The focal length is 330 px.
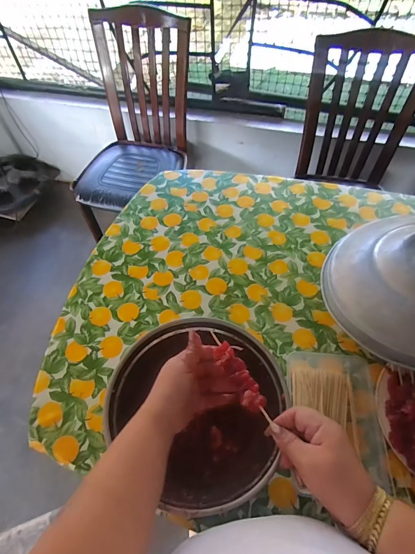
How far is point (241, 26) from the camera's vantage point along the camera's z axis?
1.303 m

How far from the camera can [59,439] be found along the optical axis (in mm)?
605

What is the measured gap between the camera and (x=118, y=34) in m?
1.299

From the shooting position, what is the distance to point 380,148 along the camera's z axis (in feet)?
4.291

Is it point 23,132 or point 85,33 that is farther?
point 23,132

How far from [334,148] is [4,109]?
161.9 cm

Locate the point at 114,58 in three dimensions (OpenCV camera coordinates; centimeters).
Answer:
(-38.4, -90.2, 136.3)

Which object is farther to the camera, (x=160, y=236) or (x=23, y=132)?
(x=23, y=132)

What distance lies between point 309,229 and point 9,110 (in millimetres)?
1675

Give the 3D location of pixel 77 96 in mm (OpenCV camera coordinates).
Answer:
(-624, -862, 1580)

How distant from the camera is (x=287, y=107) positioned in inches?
60.35

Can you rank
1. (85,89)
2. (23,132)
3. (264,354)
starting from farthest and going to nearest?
(23,132) > (85,89) > (264,354)

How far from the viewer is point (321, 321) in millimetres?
716

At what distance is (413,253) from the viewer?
0.591 meters

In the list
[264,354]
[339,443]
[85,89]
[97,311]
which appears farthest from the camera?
[85,89]

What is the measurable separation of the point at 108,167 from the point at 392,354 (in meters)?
1.303

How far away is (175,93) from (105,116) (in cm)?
38.8

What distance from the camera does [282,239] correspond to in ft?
2.800

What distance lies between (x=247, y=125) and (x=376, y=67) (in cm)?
52.3

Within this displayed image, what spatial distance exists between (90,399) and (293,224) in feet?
2.097

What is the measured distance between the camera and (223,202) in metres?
0.926

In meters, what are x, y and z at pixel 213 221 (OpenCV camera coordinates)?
(0.017, -0.148, 0.886)

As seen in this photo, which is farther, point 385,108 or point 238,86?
point 238,86
